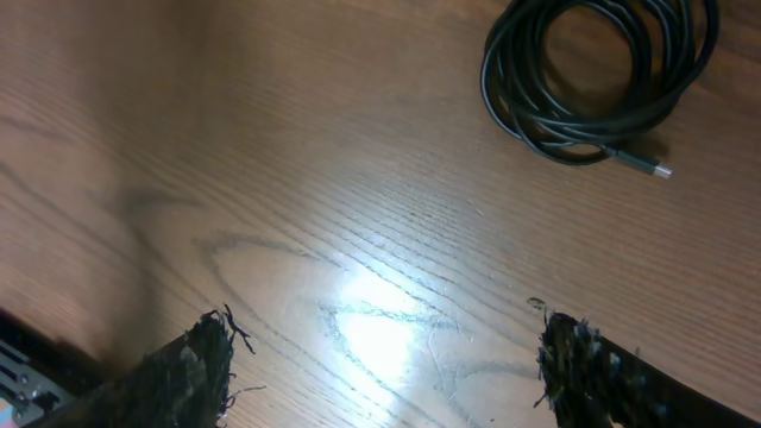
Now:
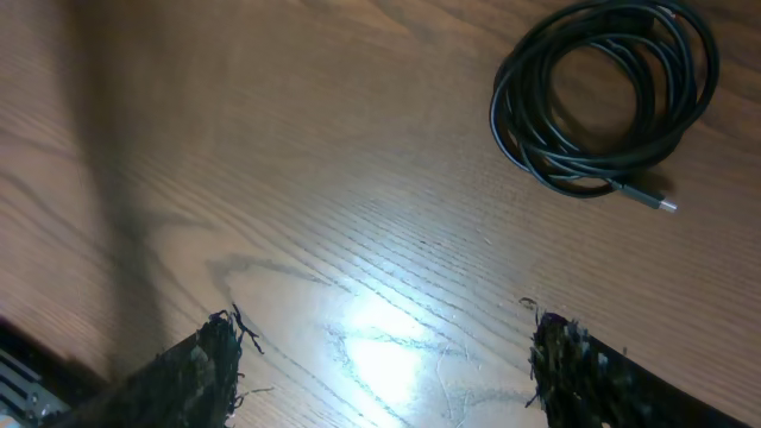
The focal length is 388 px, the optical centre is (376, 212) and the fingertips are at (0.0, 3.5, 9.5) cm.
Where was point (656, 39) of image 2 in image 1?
out of view
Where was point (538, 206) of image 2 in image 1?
[530, 174]
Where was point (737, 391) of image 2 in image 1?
[726, 357]
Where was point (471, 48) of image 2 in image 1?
[461, 9]
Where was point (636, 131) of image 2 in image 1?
[631, 94]
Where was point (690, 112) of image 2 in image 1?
[687, 73]
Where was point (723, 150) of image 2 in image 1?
[720, 112]
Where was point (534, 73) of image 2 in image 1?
[526, 35]
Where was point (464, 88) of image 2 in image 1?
[454, 53]
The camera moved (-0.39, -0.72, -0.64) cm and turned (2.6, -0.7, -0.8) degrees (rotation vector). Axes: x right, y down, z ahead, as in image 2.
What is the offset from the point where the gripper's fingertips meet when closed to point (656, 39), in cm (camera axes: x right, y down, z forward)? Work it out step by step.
In image 1: out of view, so can't triangulate
Depth ≈ 20.8 cm
Right of the camera ≈ 15.3 cm
Down from the camera ≈ -9.4 cm
From the fingertips = (right, down, depth) − fingertips = (15.3, -9.4, 20.8) − (0.0, 3.5, 9.5) = (15.3, -12.9, 11.3) cm
Would the fingertips close on that exact spot? no
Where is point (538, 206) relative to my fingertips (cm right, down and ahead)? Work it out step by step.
In image 1: (530, 174)
Lens distortion: small
Corrected for the turn = (530, 174) rotated by (-2.6, 0.7, 0.8) degrees = (535, 194)
Disparity in y = 194 − 206 = -12 px
Pixels from centre = 194 − 212 = -18 px
Depth = (focal length × move down − pixels from centre × move ahead) / disparity = (388 × (-0.72) − (-18) × (-0.64)) / (-12) = (-279.36 − 11.52) / (-12) = -290.88 / (-12) = 24.2 cm
Right of the camera = (x − centre x) × depth / focal length = (538 − 376) × 24.2 / 388 = 10.1 cm
Down from the camera = (y − centre y) × depth / focal length = (206 − 212) × 24.2 / 388 = -0.4 cm
From the fingertips = (right, down, depth) − fingertips = (10.1, -0.4, 24.2) − (0.0, 3.5, 9.5) = (10.1, -3.9, 14.7) cm
Would the fingertips close on that exact spot? no
